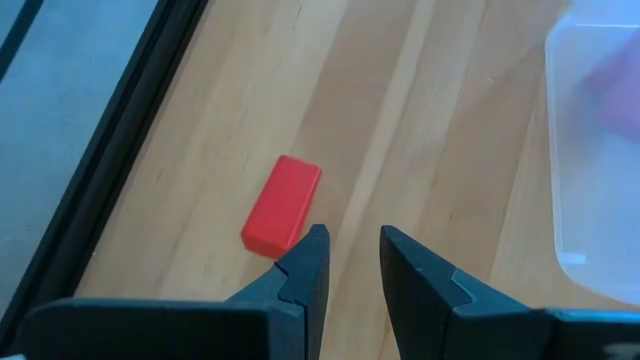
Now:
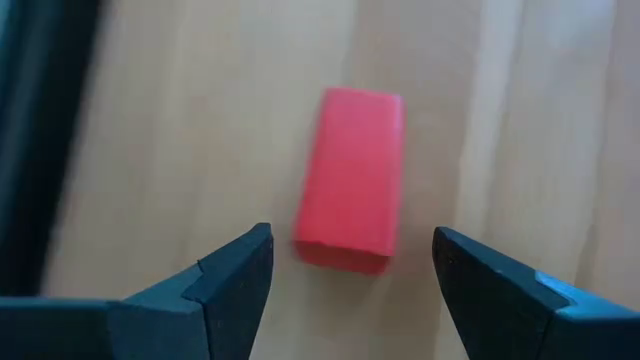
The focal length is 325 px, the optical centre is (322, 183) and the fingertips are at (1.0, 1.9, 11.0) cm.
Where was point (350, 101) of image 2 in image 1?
[291, 164]
